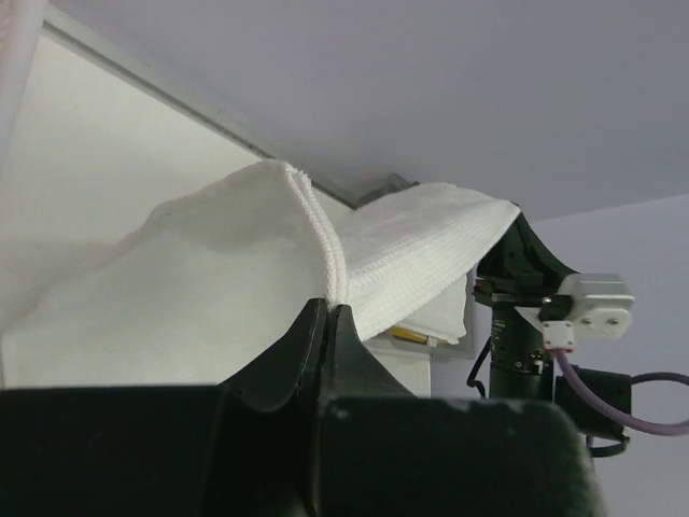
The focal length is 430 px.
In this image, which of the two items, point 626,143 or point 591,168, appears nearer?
point 626,143

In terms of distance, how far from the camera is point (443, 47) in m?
0.456

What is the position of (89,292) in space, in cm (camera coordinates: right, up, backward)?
(-21.9, -2.5, -36.5)

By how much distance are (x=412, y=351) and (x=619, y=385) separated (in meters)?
0.580

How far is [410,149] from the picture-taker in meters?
0.665

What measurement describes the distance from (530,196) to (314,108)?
0.492 m

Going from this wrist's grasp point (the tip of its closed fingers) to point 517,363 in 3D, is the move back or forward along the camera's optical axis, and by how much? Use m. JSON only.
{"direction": "forward", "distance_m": 0.228}

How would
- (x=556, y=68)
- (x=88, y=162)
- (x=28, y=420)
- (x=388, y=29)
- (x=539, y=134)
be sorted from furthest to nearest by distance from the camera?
(x=539, y=134)
(x=556, y=68)
(x=388, y=29)
(x=88, y=162)
(x=28, y=420)

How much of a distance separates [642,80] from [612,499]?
2.393 feet

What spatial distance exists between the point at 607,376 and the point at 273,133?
1.680 feet

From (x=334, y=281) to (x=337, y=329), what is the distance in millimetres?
29

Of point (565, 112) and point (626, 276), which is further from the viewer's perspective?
point (626, 276)

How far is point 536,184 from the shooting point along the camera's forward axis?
0.777 m

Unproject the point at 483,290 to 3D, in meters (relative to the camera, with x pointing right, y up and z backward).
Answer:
(0.135, -0.025, -0.402)

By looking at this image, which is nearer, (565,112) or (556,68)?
(556,68)

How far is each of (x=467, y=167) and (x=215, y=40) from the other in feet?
1.470

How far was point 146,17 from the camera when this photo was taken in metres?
0.426

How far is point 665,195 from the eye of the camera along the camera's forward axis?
0.812m

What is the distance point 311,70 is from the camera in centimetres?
49.8

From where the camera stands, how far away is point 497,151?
2.190ft

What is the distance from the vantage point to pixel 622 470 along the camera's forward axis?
78.0cm

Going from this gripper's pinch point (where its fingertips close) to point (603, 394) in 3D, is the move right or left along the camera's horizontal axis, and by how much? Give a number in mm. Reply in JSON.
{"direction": "right", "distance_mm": 220}

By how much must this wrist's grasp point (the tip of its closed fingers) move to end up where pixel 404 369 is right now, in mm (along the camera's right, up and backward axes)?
(132, -201, -719)

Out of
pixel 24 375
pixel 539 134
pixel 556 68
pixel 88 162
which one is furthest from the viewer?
pixel 539 134

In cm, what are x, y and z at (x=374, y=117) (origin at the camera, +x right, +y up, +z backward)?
(4.4, 20.1, -58.6)

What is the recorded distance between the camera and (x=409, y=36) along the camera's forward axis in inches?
17.42

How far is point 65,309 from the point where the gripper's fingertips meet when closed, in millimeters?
308
